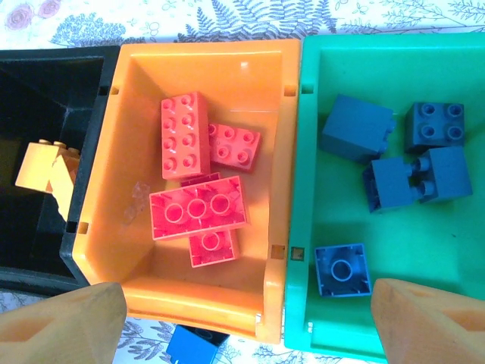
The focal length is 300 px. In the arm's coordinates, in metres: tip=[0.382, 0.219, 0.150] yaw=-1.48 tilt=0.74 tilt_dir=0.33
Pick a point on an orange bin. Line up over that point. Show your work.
Orange bin: at (189, 303)
Going straight down, the gripper lands at: (271, 284)
Offset right in the image ≈ -0.056 m
Offset up in the image ≈ -0.014 m
Image right, in the arm's axes = (cos(yaw), sin(yaw)) = (cos(-1.48), sin(-1.48)) = (0.091, -0.996)
Image up, in the arm's axes = (-sin(yaw), cos(yaw)) = (0.996, 0.091)
Move = offset right × image right + offset up × image up = -0.056 × (0.091, -0.996) + (-0.014) × (0.996, 0.091) = (-0.019, 0.055) m
Goal = tip + move = (0.382, 0.219) + (-0.019, 0.055) = (0.363, 0.274) m
Length of the move = √((-0.019)² + 0.055²) = 0.058 m
Lined up before the move (within 0.02 m)? 0.058 ≥ 0.02, so no
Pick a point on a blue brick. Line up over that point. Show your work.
Blue brick: at (189, 345)
Going straight down, the gripper lands at: (271, 284)
Offset right in the image ≈ -0.061 m
Offset up in the image ≈ -0.041 m
Image right, in the arm's axes = (cos(yaw), sin(yaw)) = (cos(-1.48), sin(-1.48)) = (0.091, -0.996)
Image up, in the arm's axes = (-sin(yaw), cos(yaw)) = (0.996, 0.091)
Move = offset right × image right + offset up × image up = -0.061 × (0.091, -0.996) + (-0.041) × (0.996, 0.091) = (-0.046, 0.057) m
Goal = tip + move = (0.382, 0.219) + (-0.046, 0.057) = (0.336, 0.276) m
Length of the move = √((-0.046)² + 0.057²) = 0.073 m
Lined up before the move (within 0.02 m)? 0.073 ≥ 0.02, so no
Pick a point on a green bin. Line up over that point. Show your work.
Green bin: at (455, 250)
Going straight down, the gripper lands at: (271, 284)
Offset right in the image ≈ 0.116 m
Offset up in the image ≈ 0.016 m
Image right, in the arm's axes = (cos(yaw), sin(yaw)) = (cos(-1.48), sin(-1.48)) = (0.091, -0.996)
Image up, in the arm's axes = (-sin(yaw), cos(yaw)) = (0.996, 0.091)
Move = offset right × image right + offset up × image up = 0.116 × (0.091, -0.996) + 0.016 × (0.996, 0.091) = (0.026, -0.114) m
Goal = tip + move = (0.382, 0.219) + (0.026, -0.114) = (0.408, 0.105) m
Length of the move = √(0.026² + (-0.114)²) = 0.117 m
Lined up before the move (within 0.02 m)? 0.117 ≥ 0.02, so no
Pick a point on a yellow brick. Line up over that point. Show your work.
Yellow brick: at (41, 167)
Going straight down, the gripper lands at: (271, 284)
Offset right in the image ≈ -0.192 m
Offset up in the image ≈ 0.089 m
Image right, in the arm's axes = (cos(yaw), sin(yaw)) = (cos(-1.48), sin(-1.48)) = (0.091, -0.996)
Image up, in the arm's axes = (-sin(yaw), cos(yaw)) = (0.996, 0.091)
Move = offset right × image right + offset up × image up = -0.192 × (0.091, -0.996) + 0.089 × (0.996, 0.091) = (0.071, 0.199) m
Goal = tip + move = (0.382, 0.219) + (0.071, 0.199) = (0.453, 0.418) m
Length of the move = √(0.071² + 0.199²) = 0.211 m
Lined up before the move (within 0.02 m)? 0.211 ≥ 0.02, so no
